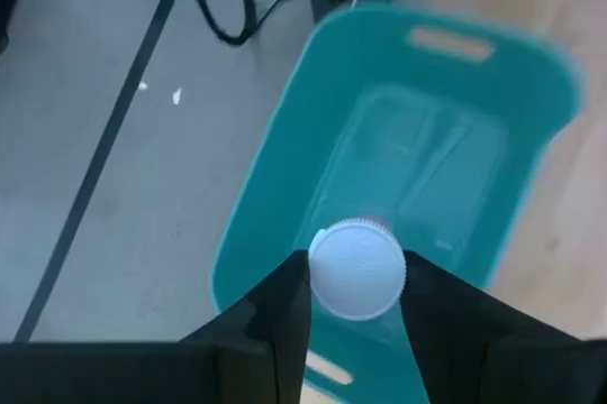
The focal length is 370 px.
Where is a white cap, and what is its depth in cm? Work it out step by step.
Pixel: (356, 256)
Opposite edges: (357, 218), (357, 320)
Apparent size = 320 - 218 = 102 px
Actual size ≈ 2.9 cm
Depth = focal length * actual size / apparent size = 370 * 2.9 / 102 = 10.5 cm
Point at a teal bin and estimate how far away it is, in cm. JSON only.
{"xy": [428, 102], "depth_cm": 24.9}
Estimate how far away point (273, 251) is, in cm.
24.0
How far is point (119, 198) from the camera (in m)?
1.367
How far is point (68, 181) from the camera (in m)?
1.450
